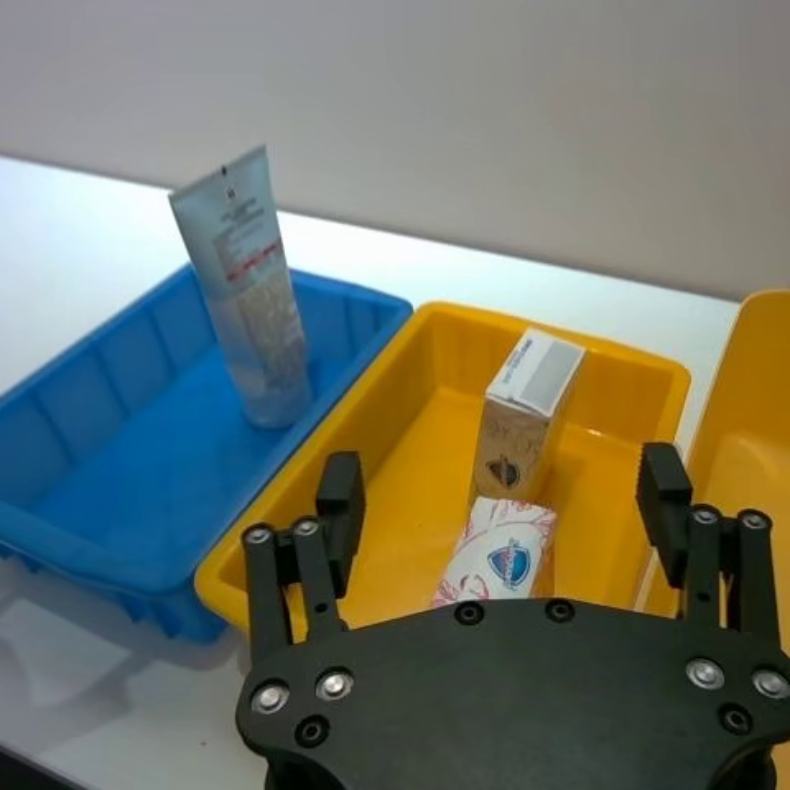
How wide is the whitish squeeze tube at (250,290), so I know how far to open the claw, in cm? 4.7 cm.
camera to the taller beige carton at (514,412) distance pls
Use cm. 32.1 cm.
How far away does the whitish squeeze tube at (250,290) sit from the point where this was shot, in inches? 13.8 in.
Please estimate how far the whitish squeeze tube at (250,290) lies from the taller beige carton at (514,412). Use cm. 15.8 cm.
